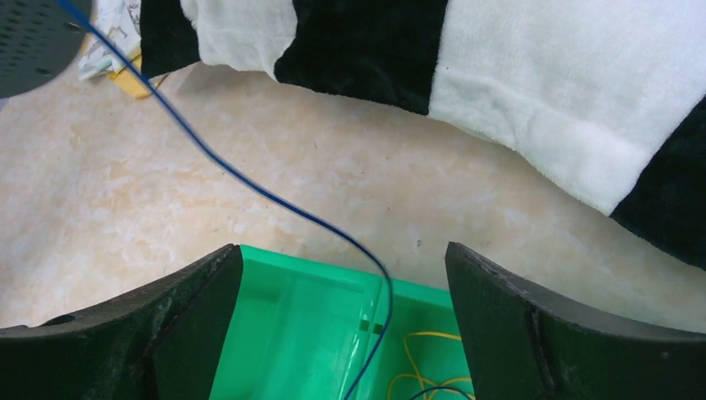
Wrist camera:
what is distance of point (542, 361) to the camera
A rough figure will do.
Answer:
Approximately 8 centimeters.
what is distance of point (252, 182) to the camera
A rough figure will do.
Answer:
Approximately 40 centimeters.
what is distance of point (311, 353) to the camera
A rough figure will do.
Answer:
Approximately 32 centimeters.
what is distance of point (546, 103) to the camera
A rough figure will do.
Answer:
Approximately 23 centimeters.
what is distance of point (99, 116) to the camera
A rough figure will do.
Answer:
Approximately 52 centimeters.
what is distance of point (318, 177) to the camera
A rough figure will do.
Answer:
Approximately 38 centimeters.
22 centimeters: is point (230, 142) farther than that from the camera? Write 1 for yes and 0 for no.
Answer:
1
